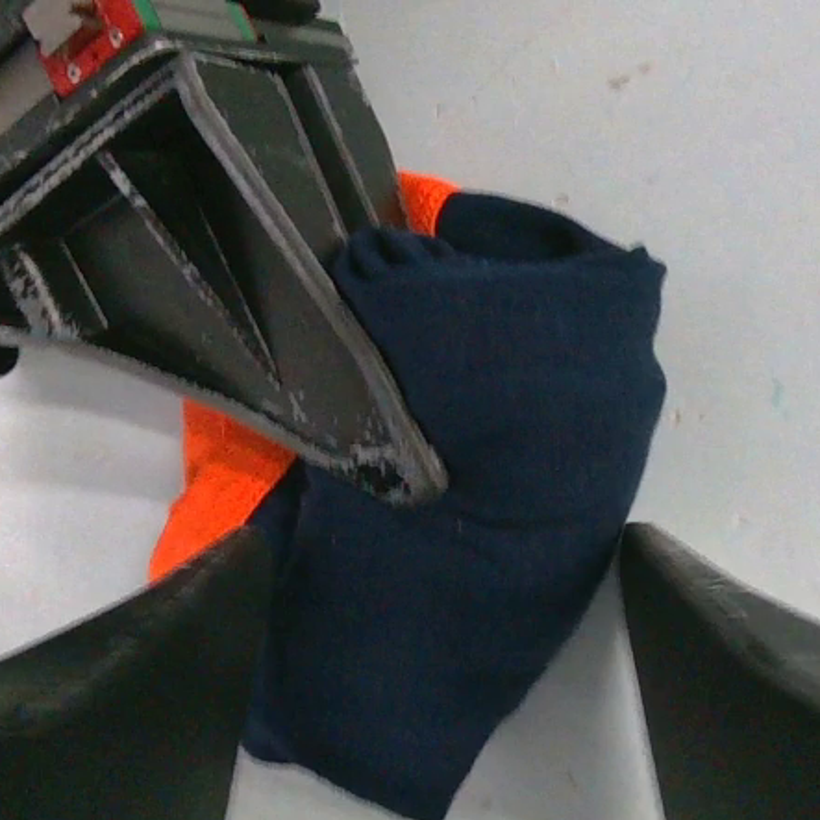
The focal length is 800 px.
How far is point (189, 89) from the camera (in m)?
0.115
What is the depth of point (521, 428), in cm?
13.1
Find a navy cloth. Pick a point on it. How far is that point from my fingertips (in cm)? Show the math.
Where the fingertips would meet: at (443, 547), depth ≈ 14.9 cm
Navy cloth: at (437, 593), depth ≈ 14.2 cm
Forward = object depth − fingertip depth = 14.2 − 14.9 = -0.7 cm
Right of the fingertips ≈ -0.1 cm
Down from the fingertips ≈ 0.7 cm
Total distance = √(forward² + right² + down²) = √((-0.7)² + (-0.1)² + 0.7²) = 1.0 cm
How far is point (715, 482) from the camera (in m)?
0.148
